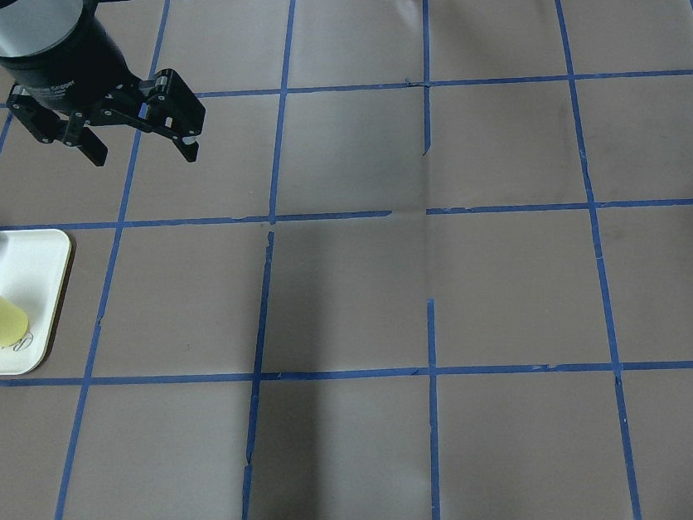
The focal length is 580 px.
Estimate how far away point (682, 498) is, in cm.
70.9
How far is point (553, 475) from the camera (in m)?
0.721
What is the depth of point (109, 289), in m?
0.863
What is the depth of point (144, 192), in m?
0.927
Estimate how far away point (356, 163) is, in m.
0.927
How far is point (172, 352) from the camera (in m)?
0.814
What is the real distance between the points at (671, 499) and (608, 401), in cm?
13.0
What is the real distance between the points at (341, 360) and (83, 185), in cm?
52.3
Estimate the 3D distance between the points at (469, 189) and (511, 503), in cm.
43.9
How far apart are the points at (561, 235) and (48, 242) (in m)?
0.787
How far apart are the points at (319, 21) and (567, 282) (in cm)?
63.5
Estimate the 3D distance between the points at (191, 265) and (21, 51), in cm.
51.3
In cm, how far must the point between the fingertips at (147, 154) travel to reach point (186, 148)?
5.3
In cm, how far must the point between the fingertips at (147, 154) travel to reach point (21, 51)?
17.9
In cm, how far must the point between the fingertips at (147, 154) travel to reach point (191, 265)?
33.8
